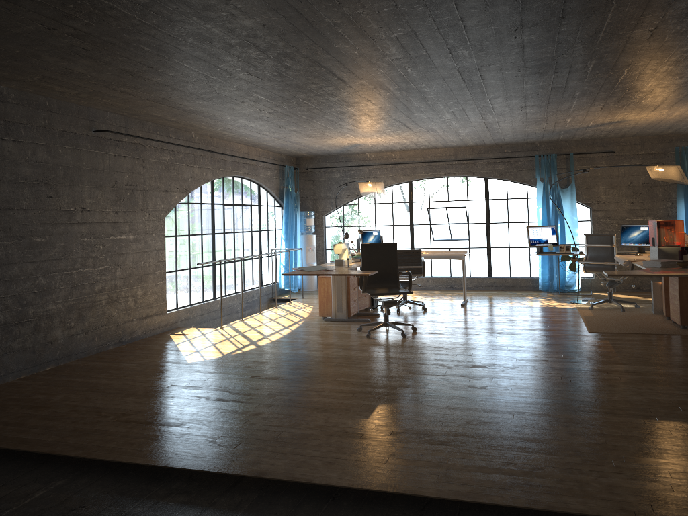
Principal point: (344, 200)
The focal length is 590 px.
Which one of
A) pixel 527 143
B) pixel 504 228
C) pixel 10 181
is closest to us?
pixel 10 181

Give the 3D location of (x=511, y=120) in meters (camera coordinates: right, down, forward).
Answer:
(2.17, -1.03, 7.66)

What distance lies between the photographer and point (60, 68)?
4567mm

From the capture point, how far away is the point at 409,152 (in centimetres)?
1077

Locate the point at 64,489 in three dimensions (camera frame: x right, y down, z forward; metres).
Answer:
(-1.46, 1.52, 3.11)

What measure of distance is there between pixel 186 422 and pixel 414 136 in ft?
19.7

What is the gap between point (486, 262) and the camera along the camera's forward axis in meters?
20.9

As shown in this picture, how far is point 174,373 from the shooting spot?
16.9 ft

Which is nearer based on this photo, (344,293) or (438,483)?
(438,483)

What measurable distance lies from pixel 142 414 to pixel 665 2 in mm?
4233

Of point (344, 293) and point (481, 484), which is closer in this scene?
point (481, 484)

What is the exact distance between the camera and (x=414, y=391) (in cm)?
443

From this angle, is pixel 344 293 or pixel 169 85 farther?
pixel 344 293

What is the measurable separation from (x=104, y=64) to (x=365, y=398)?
3.15 metres

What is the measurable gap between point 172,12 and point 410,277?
418 centimetres

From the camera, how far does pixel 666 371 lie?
4771 mm

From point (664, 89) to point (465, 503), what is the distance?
4816mm

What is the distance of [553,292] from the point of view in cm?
976

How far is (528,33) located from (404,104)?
2.44 metres

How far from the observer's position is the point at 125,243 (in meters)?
6.54

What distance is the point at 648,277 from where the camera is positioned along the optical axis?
956cm

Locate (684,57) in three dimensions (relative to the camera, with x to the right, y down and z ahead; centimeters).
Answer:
(272, -114, 474)

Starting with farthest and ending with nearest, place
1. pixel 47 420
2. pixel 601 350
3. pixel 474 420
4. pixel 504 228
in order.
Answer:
1. pixel 504 228
2. pixel 601 350
3. pixel 47 420
4. pixel 474 420
